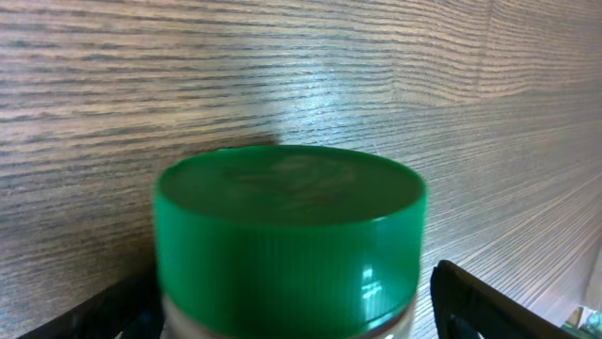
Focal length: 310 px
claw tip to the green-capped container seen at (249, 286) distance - 0.039 m
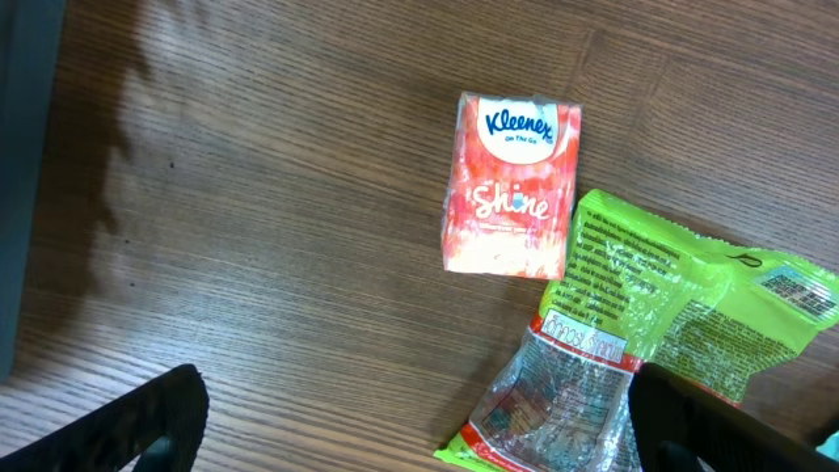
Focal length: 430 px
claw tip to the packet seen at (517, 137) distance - 0.113 m
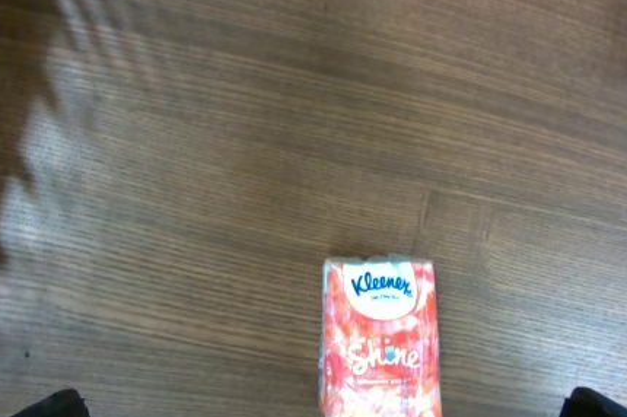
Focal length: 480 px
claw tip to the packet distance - 0.114 m
